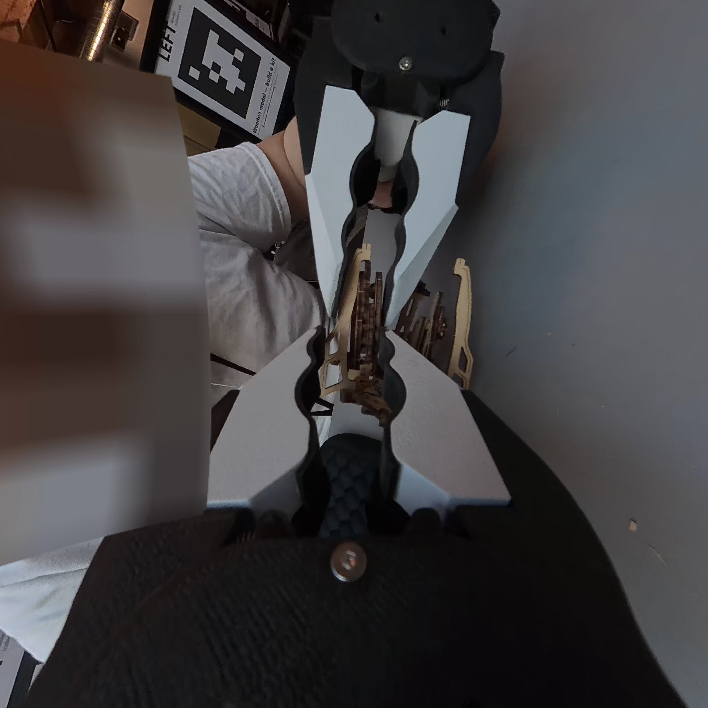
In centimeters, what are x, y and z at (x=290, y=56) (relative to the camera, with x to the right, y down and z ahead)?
(-16.4, -76.6, 76.5)

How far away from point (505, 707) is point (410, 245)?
0.449 ft

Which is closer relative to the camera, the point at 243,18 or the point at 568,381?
the point at 568,381

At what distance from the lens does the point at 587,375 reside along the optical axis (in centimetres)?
12.4

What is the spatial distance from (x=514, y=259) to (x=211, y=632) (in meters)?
0.189

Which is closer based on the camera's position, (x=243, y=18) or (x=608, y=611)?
(x=608, y=611)

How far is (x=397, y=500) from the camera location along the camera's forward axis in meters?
0.078

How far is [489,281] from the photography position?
0.579 ft

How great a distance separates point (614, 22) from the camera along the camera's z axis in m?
0.148

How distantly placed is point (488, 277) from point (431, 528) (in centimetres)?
15.9

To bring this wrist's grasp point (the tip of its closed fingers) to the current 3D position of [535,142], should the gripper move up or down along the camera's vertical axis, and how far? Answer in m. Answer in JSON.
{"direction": "up", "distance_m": 0.109}

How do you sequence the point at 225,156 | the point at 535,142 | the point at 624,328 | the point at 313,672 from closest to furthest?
the point at 313,672 < the point at 624,328 < the point at 535,142 < the point at 225,156

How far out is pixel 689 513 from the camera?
9.3 centimetres

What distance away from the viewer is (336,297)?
0.141 meters

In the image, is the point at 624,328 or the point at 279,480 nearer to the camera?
the point at 279,480

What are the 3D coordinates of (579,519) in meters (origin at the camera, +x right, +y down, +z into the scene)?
(0.045, 0.033, 0.060)

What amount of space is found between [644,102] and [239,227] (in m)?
0.361

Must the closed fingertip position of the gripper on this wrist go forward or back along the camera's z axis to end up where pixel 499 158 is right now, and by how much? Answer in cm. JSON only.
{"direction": "forward", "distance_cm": 3.8}

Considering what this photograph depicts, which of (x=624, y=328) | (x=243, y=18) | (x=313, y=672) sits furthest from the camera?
(x=243, y=18)

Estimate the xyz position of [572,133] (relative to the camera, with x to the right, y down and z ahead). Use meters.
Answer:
(0.113, -0.114, 0.153)

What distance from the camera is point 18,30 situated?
133.36 inches

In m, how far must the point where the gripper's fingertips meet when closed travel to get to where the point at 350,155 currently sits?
0.079

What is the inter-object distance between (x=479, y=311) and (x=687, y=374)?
9.2 cm

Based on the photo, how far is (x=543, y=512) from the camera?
2.41 inches

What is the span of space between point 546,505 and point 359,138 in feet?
0.500

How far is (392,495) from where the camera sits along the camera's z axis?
0.258 feet

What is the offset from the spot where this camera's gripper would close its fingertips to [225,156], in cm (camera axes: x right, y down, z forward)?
(-15.1, -22.1, 19.9)
